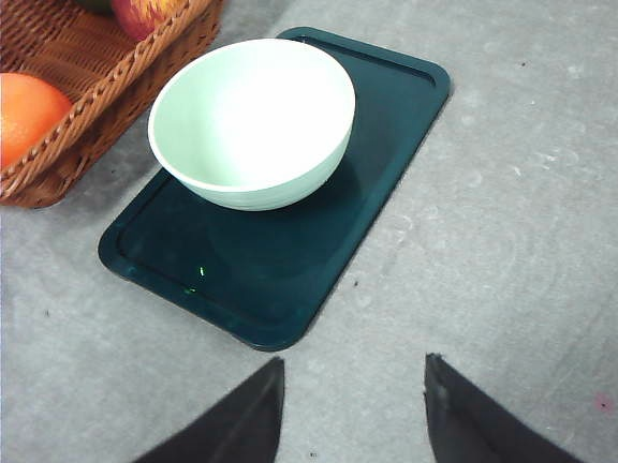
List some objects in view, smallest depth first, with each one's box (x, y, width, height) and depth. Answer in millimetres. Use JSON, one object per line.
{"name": "dark green tray", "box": [99, 28, 351, 322], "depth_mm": 318}
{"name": "orange fruit", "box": [0, 73, 72, 95], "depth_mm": 328}
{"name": "brown wicker basket", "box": [0, 0, 223, 207], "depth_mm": 334}
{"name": "light green bowl", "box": [148, 39, 207, 171], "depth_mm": 363}

